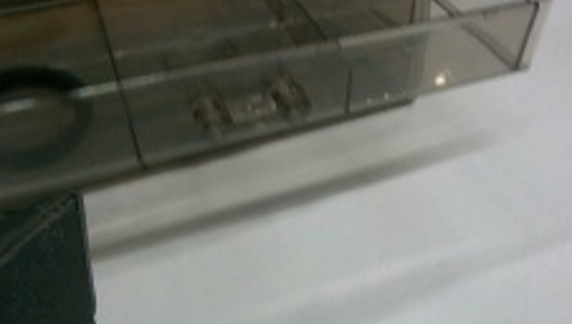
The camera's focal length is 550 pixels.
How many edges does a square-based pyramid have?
Eight edges
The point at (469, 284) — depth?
22.0 centimeters.
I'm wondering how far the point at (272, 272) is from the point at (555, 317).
Best guess: 11.4 centimeters.
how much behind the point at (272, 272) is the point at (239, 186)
Depth difference is 4.0 centimeters.
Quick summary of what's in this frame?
A blurry close-up of a smoky see-through tray with divided compartments holding a few small items, above a white surface, with a dark object at the lower left.
